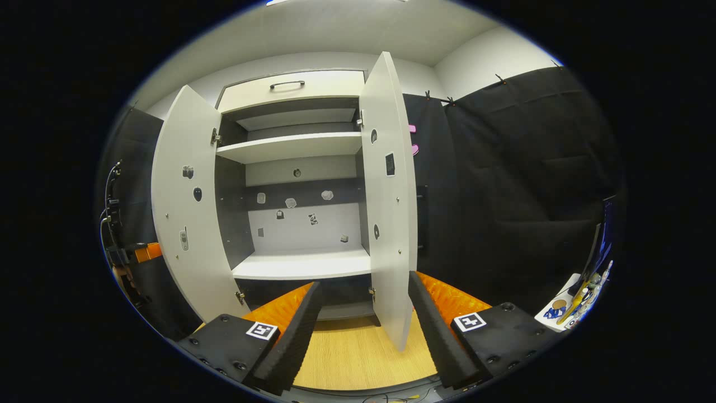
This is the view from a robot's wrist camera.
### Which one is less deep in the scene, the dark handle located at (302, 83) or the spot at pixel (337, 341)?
That would be the dark handle located at (302, 83).

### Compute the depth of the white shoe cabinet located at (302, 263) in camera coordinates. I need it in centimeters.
It's 58.9 centimeters away.

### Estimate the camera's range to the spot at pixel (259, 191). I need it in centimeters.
The spot at pixel (259, 191) sits about 70.5 centimeters away.

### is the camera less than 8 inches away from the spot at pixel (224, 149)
no

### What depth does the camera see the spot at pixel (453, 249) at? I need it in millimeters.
Estimated at 1076 millimeters.

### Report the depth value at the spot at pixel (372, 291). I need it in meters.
0.519 meters, roughly.

